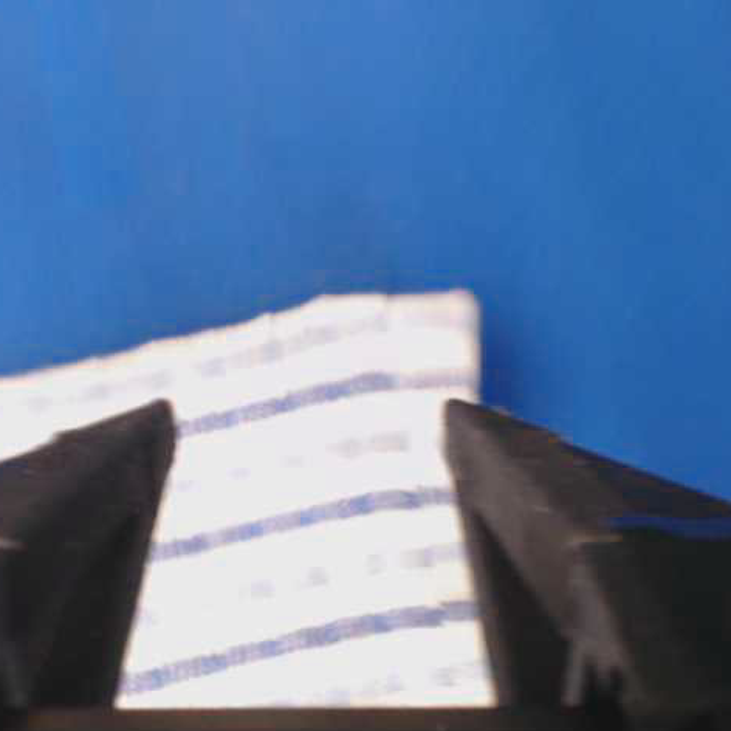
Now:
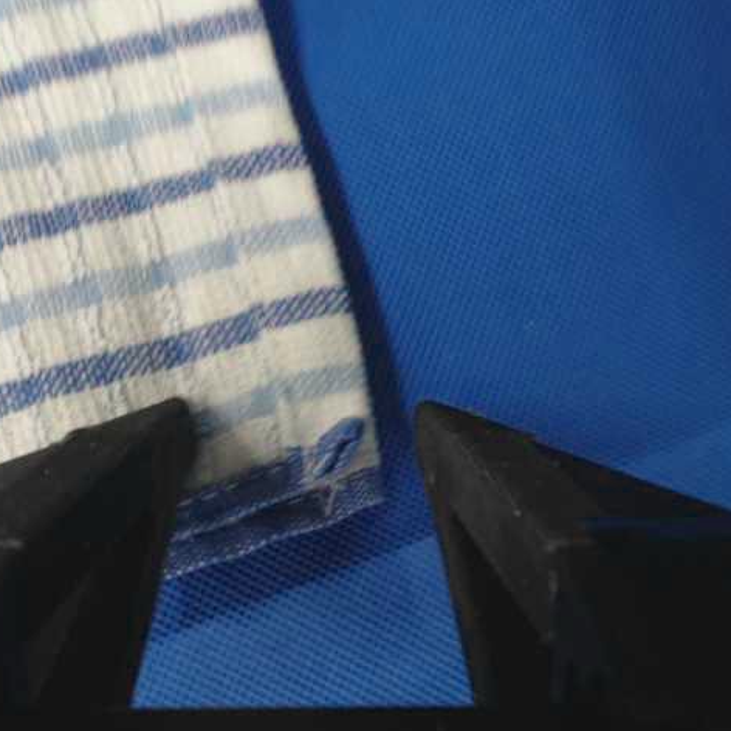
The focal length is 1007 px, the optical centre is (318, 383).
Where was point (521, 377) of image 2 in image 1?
out of view
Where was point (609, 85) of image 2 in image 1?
out of view
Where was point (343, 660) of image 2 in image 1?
out of view
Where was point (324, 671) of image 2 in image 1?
out of view
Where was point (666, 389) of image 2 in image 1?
out of view
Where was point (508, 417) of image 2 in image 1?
out of view
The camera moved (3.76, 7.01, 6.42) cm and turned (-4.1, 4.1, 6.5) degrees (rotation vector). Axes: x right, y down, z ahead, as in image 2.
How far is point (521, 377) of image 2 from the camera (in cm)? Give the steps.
In image 1: out of view, so can't triangulate
Depth by eye ≈ 18.4 cm
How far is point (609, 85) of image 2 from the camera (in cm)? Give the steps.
In image 1: out of view, so can't triangulate
Depth by eye ≈ 19.6 cm
